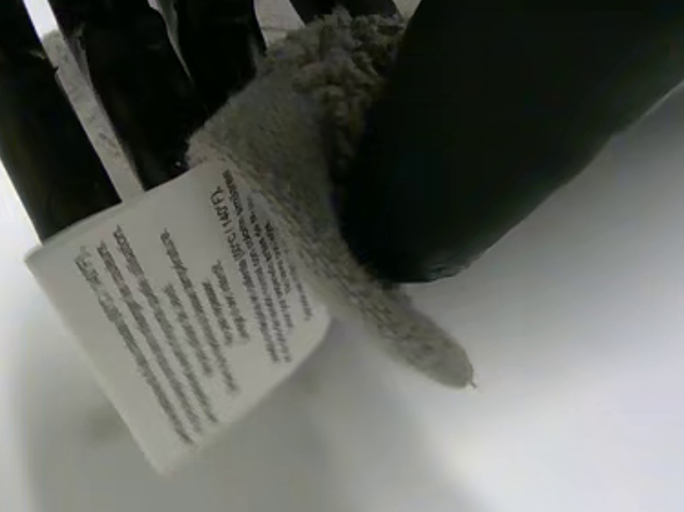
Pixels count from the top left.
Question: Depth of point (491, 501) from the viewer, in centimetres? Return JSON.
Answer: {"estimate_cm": 17.6}

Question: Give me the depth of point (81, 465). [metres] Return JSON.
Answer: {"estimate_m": 0.195}

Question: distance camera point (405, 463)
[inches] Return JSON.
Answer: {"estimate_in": 7.3}

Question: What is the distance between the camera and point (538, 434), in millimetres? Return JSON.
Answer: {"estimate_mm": 185}

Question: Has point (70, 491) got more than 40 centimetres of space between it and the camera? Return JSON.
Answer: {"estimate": false}

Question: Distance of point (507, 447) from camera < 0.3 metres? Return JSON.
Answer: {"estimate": true}

